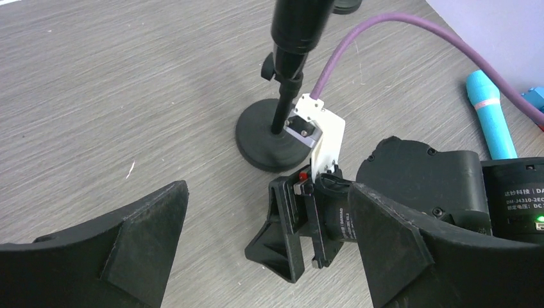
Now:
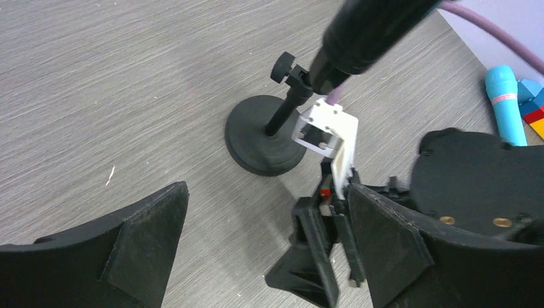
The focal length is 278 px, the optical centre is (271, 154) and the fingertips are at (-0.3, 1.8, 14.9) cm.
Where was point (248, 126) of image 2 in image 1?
[255, 126]
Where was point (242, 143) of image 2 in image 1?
[251, 142]
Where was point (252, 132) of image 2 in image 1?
[259, 132]
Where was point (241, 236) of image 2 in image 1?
[244, 229]
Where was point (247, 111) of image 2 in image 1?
[254, 114]
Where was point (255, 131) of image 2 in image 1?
[261, 131]
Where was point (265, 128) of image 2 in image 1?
[270, 127]
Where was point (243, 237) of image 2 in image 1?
[245, 230]
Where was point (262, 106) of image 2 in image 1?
[267, 108]
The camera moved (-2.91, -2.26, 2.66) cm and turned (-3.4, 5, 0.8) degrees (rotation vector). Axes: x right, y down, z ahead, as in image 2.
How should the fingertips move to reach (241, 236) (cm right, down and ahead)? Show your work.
Same point in image 1: (244, 229)
Lens distortion: small
Without the rotation = (244, 229) rotated by (3.4, -5, -0.8) degrees = (221, 213)
Parallax in y = 213 - 236 = -23 px
Pixels from centre = 213 - 154 = 59 px
Depth = (focal length · move down - pixels from centre · move ahead) / parallax = (278 · (-2.26) - 59 · 2.66) / (-23) = (-628.28 - 156.94) / (-23) = -785.22 / (-23) = 34.1 cm
Right of the camera = (x - centre x) · depth / focal length = (241 - 271) · 34.1 / 278 = -3.7 cm
Down from the camera = (y - centre y) · depth / focal length = (236 - 154) · 34.1 / 278 = 10.1 cm
Offset = (right, down, depth) - fingertips = (-3.7, 10.1, 34.1) - (-0.3, 1.8, 14.9) = (-3.4, 8.3, 19.2) cm
Between the fingers? no
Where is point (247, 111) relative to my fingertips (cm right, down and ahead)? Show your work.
Same point in image 1: (254, 114)
Lens distortion: small
Without the rotation = (254, 114) rotated by (3.4, -5, -0.8) degrees = (228, 97)
Parallax in x = 228 - 247 = -19 px
Pixels from centre = 228 - 271 = -43 px
Depth = (focal length · move right - pixels from centre · move ahead) / parallax = (278 · (-2.91) - (-43) · 2.66) / (-19) = (-808.98 - (-114.38)) / (-19) = -694.6 / (-19) = 36.6 cm
Right of the camera = (x - centre x) · depth / focal length = (247 - 271) · 36.6 / 278 = -3.2 cm
Down from the camera = (y - centre y) · depth / focal length = (111 - 154) · 36.6 / 278 = -5.7 cm
Offset = (right, down, depth) - fingertips = (-3.2, -5.7, 36.6) - (-0.3, 1.8, 14.9) = (-2.9, -7.5, 21.7) cm
Between the fingers? no
